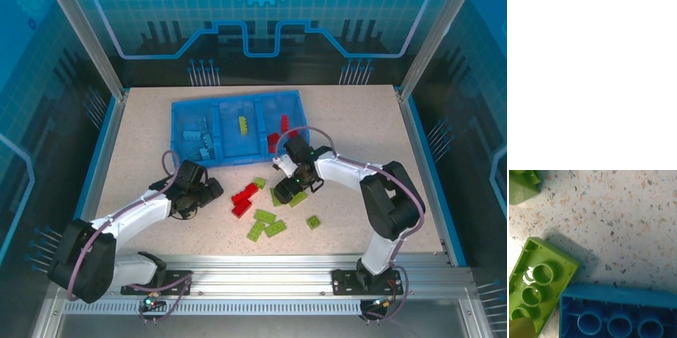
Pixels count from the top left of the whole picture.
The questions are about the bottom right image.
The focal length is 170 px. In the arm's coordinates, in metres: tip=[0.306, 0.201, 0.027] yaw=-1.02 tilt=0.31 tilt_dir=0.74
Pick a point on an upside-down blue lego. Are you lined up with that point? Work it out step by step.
Upside-down blue lego: pixel (620, 321)
Spot straight below the gripper: (610, 325)
Gap right in the image ≈ 0.006 m
Gap up in the image ≈ 0.001 m
Image right, in the arm's axes = (cos(yaw), sin(yaw)) = (cos(-1.02), sin(-1.02)) = (0.523, -0.852)
Image up, in the arm's axes = (-sin(yaw), cos(yaw)) = (0.852, 0.523)
Move = gap right × image right + gap up × image up = 0.006 × (0.523, -0.852) + 0.001 × (0.852, 0.523) = (0.004, -0.005) m
Goal = tip + move = (0.306, 0.201) + (0.004, -0.005) = (0.310, 0.196) m
Distance to move = √(0.004² + (-0.005)²) = 0.006 m
Lined up (within 0.02 m)? 0.006 < 0.02, so yes
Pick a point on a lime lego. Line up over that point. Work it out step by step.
Lime lego: pixel (535, 288)
Spot straight below the gripper: (610, 325)
Gap right in the image ≈ -0.043 m
Gap up in the image ≈ 0.020 m
Image right, in the arm's axes = (cos(yaw), sin(yaw)) = (cos(-1.02), sin(-1.02)) = (0.523, -0.852)
Image up, in the arm's axes = (-sin(yaw), cos(yaw)) = (0.852, 0.523)
Move = gap right × image right + gap up × image up = -0.043 × (0.523, -0.852) + 0.020 × (0.852, 0.523) = (-0.005, 0.047) m
Goal = tip + move = (0.306, 0.201) + (-0.005, 0.047) = (0.301, 0.248) m
Distance to move = √((-0.005)² + 0.047²) = 0.047 m
Lined up to begin with (within 0.02 m)? 0.047 ≥ 0.02, so no
